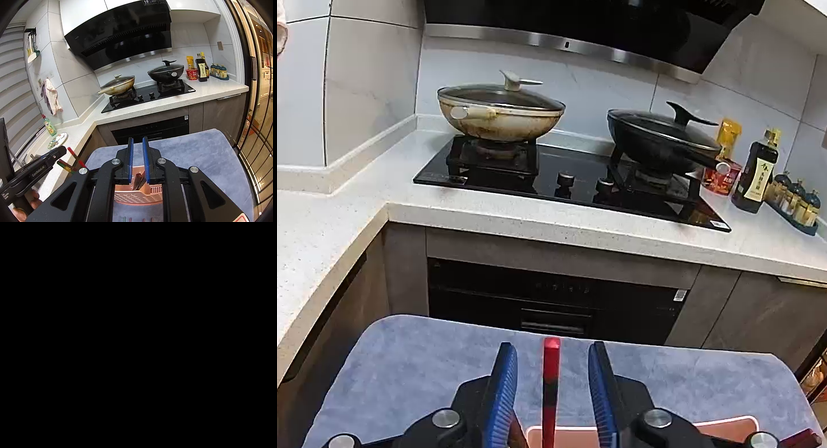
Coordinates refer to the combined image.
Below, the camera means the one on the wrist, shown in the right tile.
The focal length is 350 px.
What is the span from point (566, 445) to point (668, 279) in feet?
1.94

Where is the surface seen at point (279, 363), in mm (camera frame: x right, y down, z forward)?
(-309, 147, 285)

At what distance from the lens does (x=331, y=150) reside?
61.2 centimetres

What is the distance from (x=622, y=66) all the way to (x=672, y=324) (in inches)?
32.28

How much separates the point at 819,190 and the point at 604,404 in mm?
1371

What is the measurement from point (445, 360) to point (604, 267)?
40.7 cm

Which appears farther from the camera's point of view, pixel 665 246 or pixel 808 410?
pixel 665 246

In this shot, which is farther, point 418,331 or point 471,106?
point 471,106

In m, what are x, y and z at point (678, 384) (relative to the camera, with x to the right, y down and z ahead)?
(0.176, 0.218, 0.428)

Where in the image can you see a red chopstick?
[551, 404]

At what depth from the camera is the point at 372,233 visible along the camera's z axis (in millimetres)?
569

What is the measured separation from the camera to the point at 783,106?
113.6 centimetres

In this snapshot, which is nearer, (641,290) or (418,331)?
(418,331)

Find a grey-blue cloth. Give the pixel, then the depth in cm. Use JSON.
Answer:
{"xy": [436, 375], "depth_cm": 38.9}

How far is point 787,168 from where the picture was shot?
123.1 centimetres

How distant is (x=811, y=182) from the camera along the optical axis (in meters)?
1.08

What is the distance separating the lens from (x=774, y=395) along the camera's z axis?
0.42m

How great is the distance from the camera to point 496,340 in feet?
1.51

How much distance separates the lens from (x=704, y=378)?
44.3 centimetres
